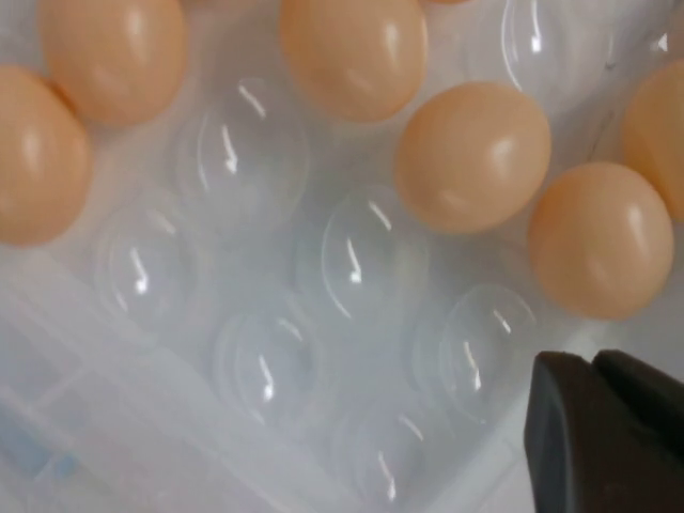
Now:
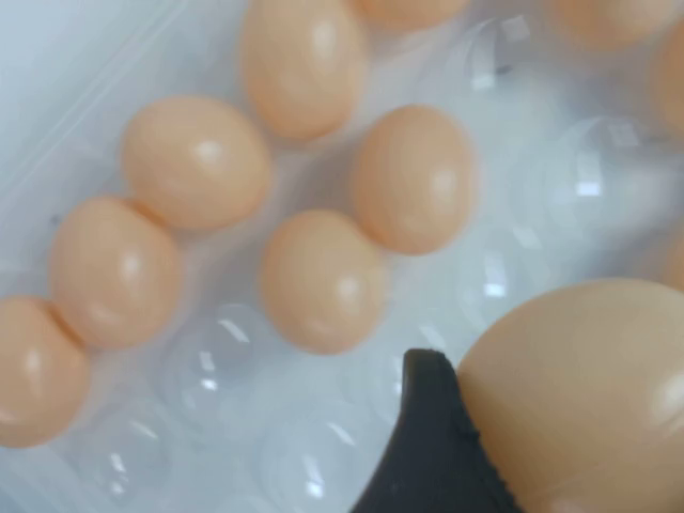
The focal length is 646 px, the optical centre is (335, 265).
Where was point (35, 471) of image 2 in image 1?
[45, 274]
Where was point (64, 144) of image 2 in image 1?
out of view
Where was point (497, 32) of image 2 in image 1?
out of view
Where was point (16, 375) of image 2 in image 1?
[16, 149]
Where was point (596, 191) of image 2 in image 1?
out of view
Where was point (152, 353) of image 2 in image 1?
[162, 135]
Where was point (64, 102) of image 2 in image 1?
out of view
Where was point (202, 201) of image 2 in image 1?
out of view
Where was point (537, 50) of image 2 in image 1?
out of view
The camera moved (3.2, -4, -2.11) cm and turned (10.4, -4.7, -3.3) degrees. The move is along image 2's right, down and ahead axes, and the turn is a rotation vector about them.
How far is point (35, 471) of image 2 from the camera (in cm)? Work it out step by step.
Match in image 1: (45, 274)
Lens distortion: small
Corrected for the turn = (45, 274) rotated by (-10.4, 4.7, 3.3) degrees = (99, 376)
Parallax in y = 376 - 471 = -95 px
Pixels from centre = 376 - 265 = 111 px
Depth = (focal length × move down - pixels from centre × move ahead) / parallax = (646 × (-4) - 111 × (-2.11)) / (-95) = (-2584 - (-234.21)) / (-95) = -2349.79 / (-95) = 24.7 cm
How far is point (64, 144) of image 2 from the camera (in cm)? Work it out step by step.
Match in image 1: out of view, so can't triangulate
Estimated depth ≈ 26.1 cm
